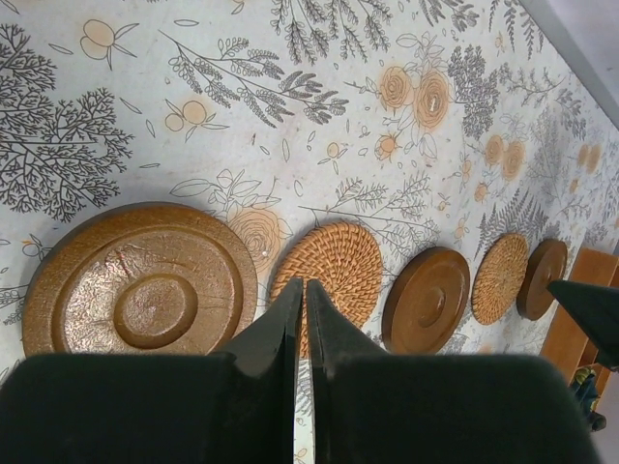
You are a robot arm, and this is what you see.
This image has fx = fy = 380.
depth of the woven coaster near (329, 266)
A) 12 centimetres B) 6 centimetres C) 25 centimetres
C)
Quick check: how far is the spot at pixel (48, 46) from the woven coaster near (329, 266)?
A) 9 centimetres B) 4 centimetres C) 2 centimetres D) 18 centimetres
D)
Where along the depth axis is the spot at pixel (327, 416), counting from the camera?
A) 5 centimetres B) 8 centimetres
A)
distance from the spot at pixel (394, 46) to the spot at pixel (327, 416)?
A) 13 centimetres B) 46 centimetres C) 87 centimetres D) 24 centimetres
D)
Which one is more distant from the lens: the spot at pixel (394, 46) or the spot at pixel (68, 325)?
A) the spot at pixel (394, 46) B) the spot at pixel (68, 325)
A)
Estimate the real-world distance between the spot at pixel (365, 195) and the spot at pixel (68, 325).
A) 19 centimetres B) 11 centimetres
A)
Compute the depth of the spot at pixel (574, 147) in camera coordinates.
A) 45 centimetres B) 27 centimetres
A)
